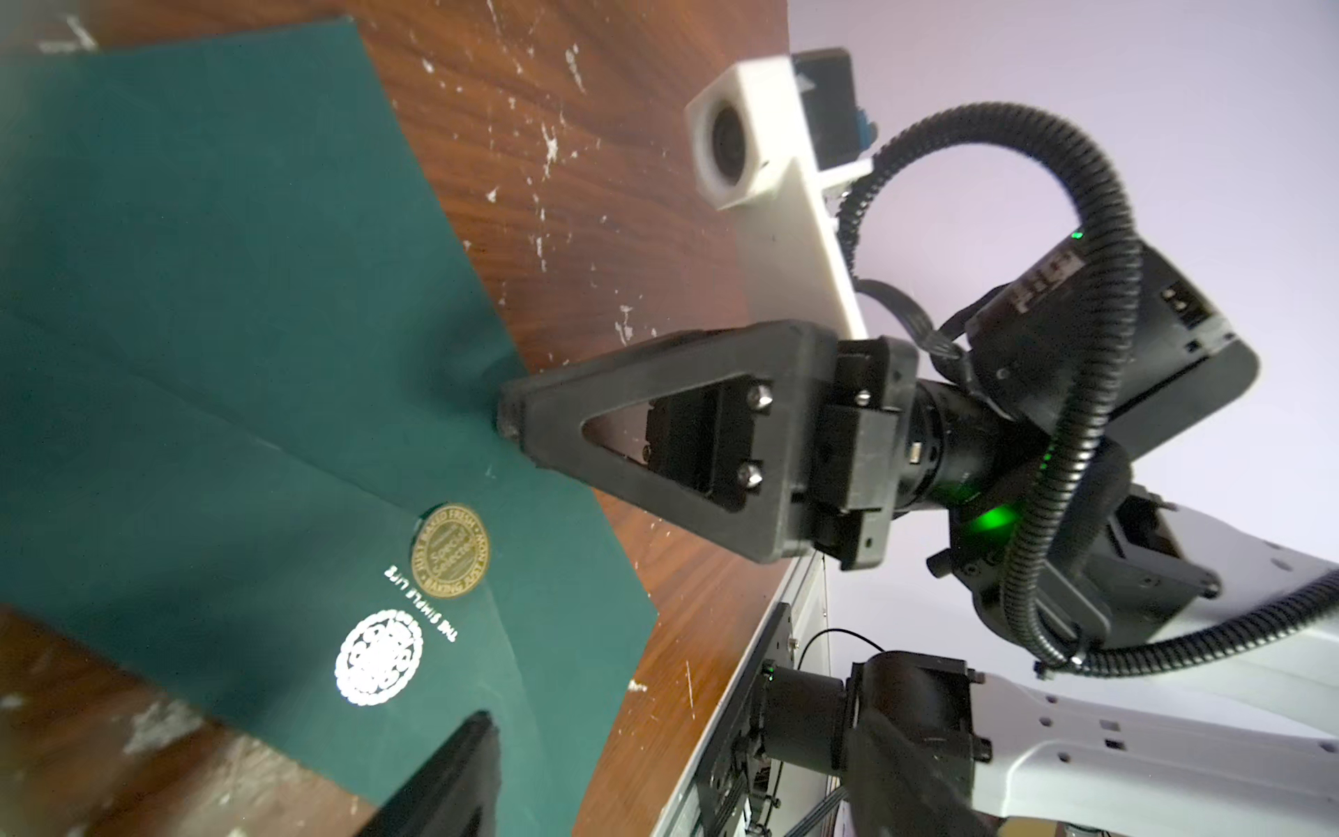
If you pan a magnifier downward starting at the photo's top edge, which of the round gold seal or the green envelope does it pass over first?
The green envelope.
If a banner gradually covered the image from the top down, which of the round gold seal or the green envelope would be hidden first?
The green envelope.
